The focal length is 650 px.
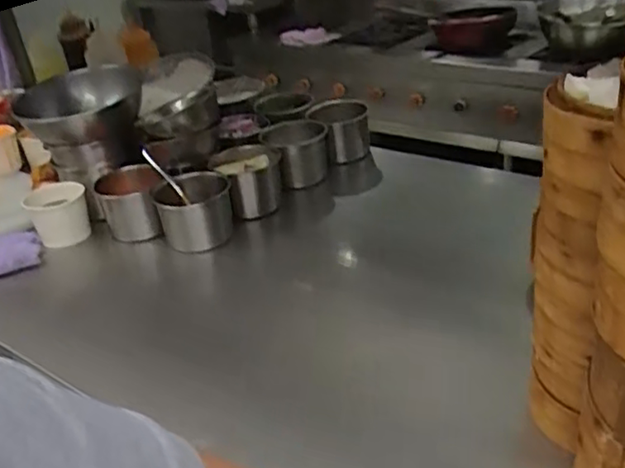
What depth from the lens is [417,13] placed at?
6.531ft

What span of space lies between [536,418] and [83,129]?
2.658ft

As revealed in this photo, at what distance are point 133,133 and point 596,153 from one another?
79.1cm

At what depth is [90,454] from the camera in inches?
10.45

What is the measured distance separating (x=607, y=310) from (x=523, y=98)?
1.517 m

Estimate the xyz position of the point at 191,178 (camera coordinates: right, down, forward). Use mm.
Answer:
(-192, -88, 1046)

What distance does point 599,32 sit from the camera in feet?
6.211

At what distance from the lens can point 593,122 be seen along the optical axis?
16.90 inches

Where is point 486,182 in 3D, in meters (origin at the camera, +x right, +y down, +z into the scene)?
(0.308, -0.092, 1.150)

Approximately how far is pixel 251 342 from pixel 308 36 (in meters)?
1.525

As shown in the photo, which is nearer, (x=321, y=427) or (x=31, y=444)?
(x=31, y=444)

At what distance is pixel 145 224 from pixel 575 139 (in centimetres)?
72.8

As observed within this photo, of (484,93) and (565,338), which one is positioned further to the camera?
(484,93)

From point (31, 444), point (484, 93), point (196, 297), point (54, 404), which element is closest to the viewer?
point (31, 444)

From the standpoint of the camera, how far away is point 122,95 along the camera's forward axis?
3.647ft

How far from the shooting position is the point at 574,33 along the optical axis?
203.0 centimetres

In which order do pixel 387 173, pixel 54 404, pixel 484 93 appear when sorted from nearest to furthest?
pixel 54 404
pixel 387 173
pixel 484 93

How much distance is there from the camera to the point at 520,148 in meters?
1.919

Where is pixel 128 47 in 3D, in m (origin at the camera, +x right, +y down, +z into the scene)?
(-0.359, -0.365, 1.292)

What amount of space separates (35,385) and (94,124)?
0.884 metres

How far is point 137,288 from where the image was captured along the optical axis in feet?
3.299

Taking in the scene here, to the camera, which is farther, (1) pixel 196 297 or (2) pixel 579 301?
(1) pixel 196 297

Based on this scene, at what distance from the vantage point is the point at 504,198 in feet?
3.846
